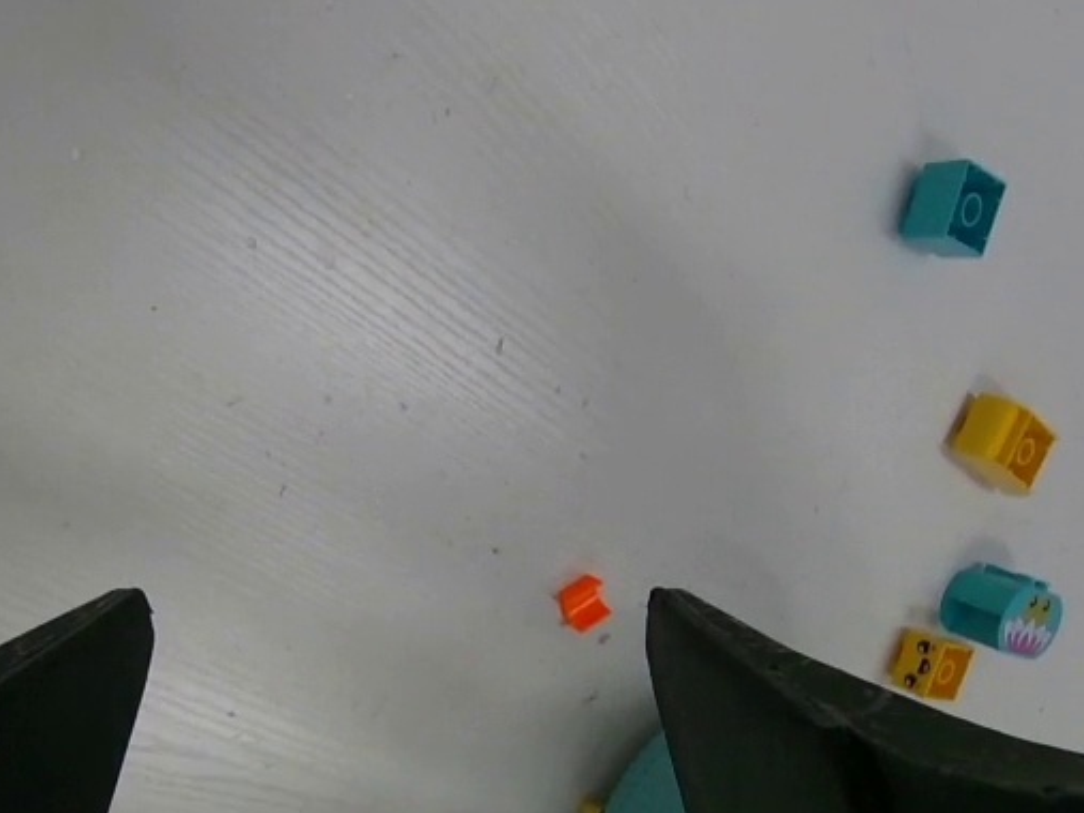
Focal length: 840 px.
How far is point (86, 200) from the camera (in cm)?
21.4
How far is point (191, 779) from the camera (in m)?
0.272
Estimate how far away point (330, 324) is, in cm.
25.3
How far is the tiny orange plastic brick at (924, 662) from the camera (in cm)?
45.6
